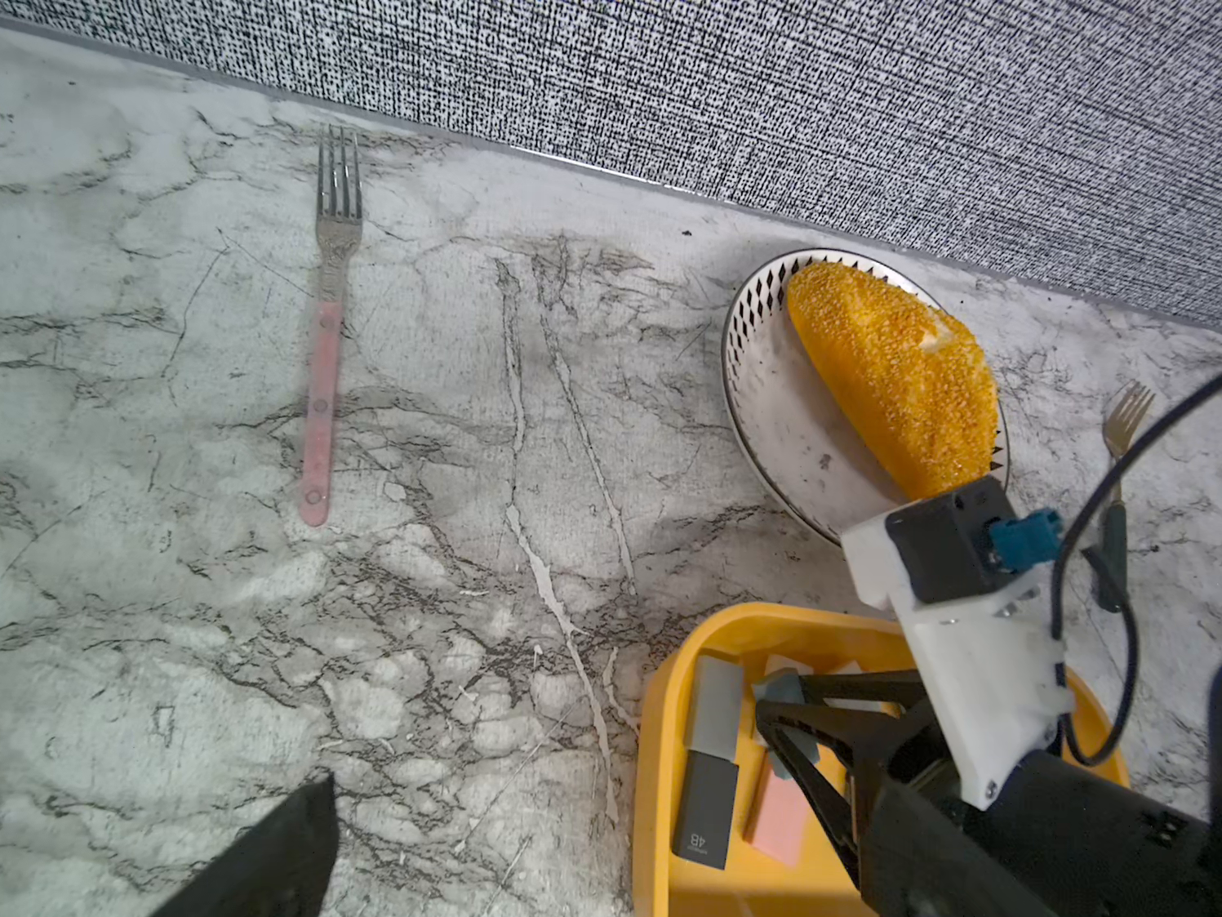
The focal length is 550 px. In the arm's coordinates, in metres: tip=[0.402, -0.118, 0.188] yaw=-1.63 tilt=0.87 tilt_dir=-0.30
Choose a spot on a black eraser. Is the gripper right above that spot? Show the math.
Black eraser: pixel (701, 839)
Going straight down, the gripper lands at: (488, 754)
Gap right in the picture: about 0.097 m
Gap up in the picture: about -0.033 m
Picture right, in the arm's axes = (cos(yaw), sin(yaw)) = (cos(-1.63), sin(-1.63)) = (-0.059, -0.998)
Picture up, in the arm's axes = (-sin(yaw), cos(yaw)) = (0.998, -0.059)
Move = gap right * picture right + gap up * picture up = 0.097 * (-0.059, -0.998) + (-0.033) * (0.998, -0.059) = (-0.039, -0.095) m
New position = tip + move = (0.402, -0.118) + (-0.039, -0.095) = (0.363, -0.213) m
Length of the move = sqrt((-0.039)^2 + (-0.095)^2) = 0.103 m
Lined up (within 0.02 m)? 0.103 >= 0.02, so no
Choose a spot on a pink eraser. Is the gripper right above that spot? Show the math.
Pink eraser: pixel (778, 821)
Going straight down, the gripper lands at: (488, 754)
Gap right in the picture: about 0.139 m
Gap up in the picture: about -0.029 m
Picture right, in the arm's axes = (cos(yaw), sin(yaw)) = (cos(-1.63), sin(-1.63)) = (-0.059, -0.998)
Picture up, in the arm's axes = (-sin(yaw), cos(yaw)) = (0.998, -0.059)
Move = gap right * picture right + gap up * picture up = 0.139 * (-0.059, -0.998) + (-0.029) * (0.998, -0.059) = (-0.037, -0.137) m
New position = tip + move = (0.402, -0.118) + (-0.037, -0.137) = (0.365, -0.255) m
Length of the move = sqrt((-0.037)^2 + (-0.137)^2) = 0.142 m
Lined up (within 0.02 m)? 0.142 >= 0.02, so no
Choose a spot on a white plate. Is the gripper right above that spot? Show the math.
White plate: pixel (805, 451)
Going straight down, the gripper lands at: (488, 754)
Gap right in the picture: about 0.183 m
Gap up in the picture: about 0.161 m
Picture right, in the arm's axes = (cos(yaw), sin(yaw)) = (cos(-1.63), sin(-1.63)) = (-0.059, -0.998)
Picture up, in the arm's axes = (-sin(yaw), cos(yaw)) = (0.998, -0.059)
Move = gap right * picture right + gap up * picture up = 0.183 * (-0.059, -0.998) + 0.161 * (0.998, -0.059) = (0.150, -0.192) m
New position = tip + move = (0.402, -0.118) + (0.150, -0.192) = (0.552, -0.310) m
Length of the move = sqrt(0.150^2 + (-0.192)^2) = 0.244 m
Lined up (within 0.02 m)? 0.244 >= 0.02, so no
